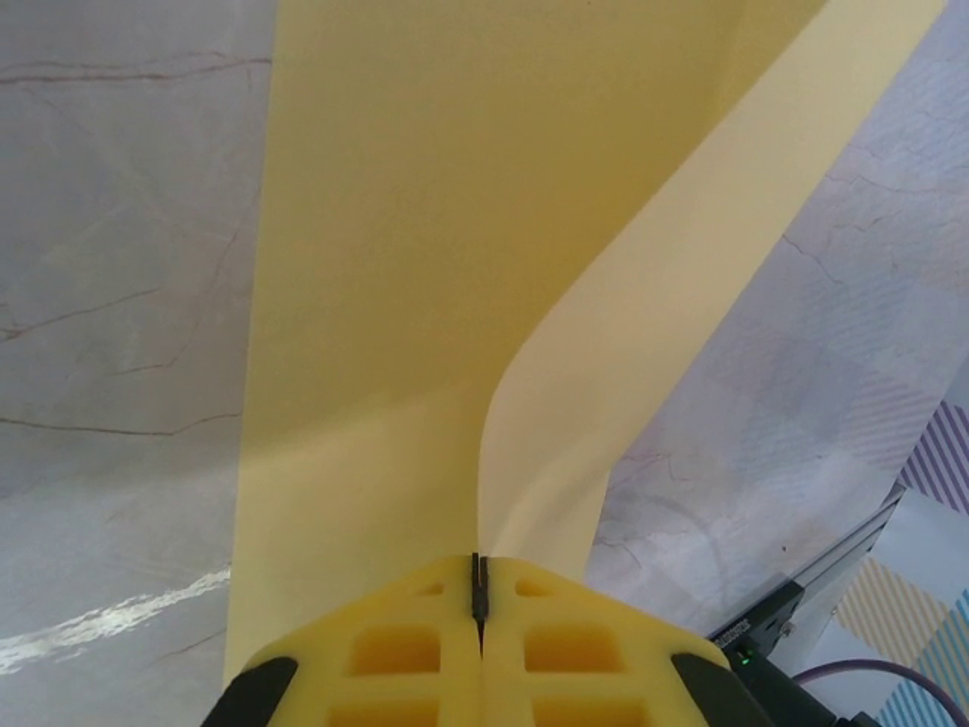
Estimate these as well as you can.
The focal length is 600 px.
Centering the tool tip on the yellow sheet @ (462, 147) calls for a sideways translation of 3mm left.
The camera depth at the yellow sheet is 101mm.
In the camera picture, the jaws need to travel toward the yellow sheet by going up.
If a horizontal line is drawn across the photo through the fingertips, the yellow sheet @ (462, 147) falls above it.
